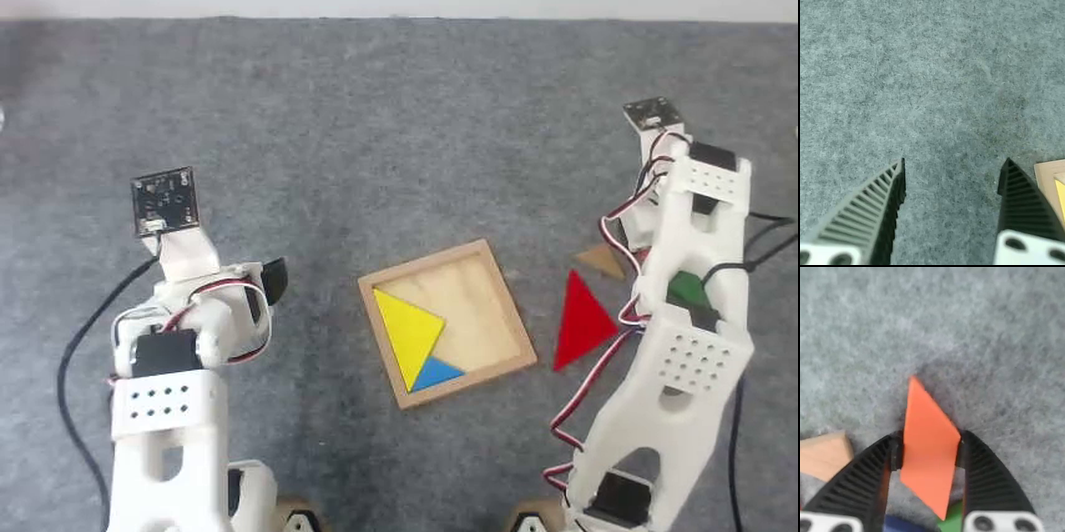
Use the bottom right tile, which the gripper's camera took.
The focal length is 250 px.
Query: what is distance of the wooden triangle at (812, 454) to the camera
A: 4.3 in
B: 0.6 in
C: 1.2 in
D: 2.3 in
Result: A
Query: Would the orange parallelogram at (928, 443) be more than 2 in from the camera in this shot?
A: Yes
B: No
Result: A
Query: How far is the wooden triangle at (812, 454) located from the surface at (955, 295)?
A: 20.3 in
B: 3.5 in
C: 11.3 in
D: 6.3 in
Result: B
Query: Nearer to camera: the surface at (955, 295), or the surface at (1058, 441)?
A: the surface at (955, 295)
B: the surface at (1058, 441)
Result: A
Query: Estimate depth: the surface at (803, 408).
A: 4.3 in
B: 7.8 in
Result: A
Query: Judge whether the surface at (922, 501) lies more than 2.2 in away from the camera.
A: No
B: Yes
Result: B
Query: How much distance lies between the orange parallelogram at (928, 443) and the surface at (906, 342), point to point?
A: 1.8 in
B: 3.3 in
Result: A
